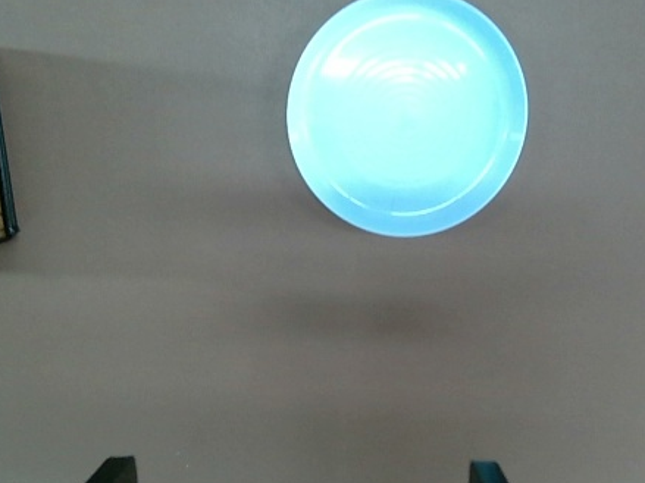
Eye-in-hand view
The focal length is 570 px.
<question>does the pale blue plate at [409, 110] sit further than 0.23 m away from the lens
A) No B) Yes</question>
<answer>B)</answer>
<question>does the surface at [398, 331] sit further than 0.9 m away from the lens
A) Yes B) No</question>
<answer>B)</answer>
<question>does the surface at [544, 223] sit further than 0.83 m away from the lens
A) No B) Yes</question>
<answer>A)</answer>
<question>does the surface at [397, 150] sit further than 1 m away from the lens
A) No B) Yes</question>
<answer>A)</answer>
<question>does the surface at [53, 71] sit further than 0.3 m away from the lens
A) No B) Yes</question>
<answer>B)</answer>
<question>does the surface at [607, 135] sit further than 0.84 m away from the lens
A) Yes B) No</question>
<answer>B)</answer>
